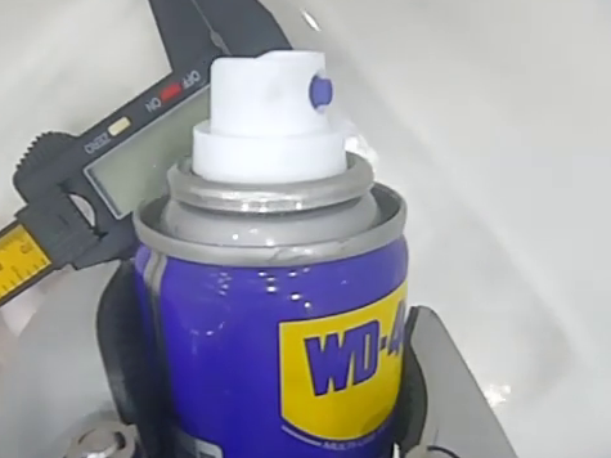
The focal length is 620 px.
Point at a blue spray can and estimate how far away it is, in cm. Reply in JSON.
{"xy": [269, 264], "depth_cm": 9.2}
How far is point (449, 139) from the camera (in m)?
0.17
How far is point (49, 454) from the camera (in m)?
0.10
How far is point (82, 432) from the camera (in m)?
0.10
